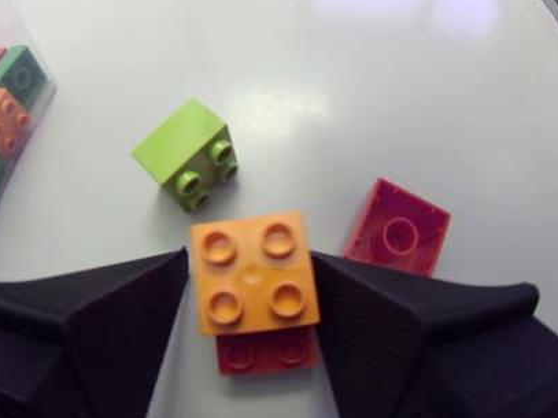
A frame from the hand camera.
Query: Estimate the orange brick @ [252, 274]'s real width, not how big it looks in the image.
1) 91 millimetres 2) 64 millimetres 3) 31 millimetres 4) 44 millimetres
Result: 3) 31 millimetres
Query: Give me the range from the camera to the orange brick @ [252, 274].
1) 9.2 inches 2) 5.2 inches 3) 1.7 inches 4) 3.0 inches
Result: 4) 3.0 inches
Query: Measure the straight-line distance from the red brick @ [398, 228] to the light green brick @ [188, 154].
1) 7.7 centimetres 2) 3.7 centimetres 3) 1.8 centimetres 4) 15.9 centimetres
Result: 1) 7.7 centimetres
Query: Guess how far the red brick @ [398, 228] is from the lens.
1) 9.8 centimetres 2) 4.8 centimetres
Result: 1) 9.8 centimetres
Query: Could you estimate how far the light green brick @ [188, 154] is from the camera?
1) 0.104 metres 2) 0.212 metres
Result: 1) 0.104 metres
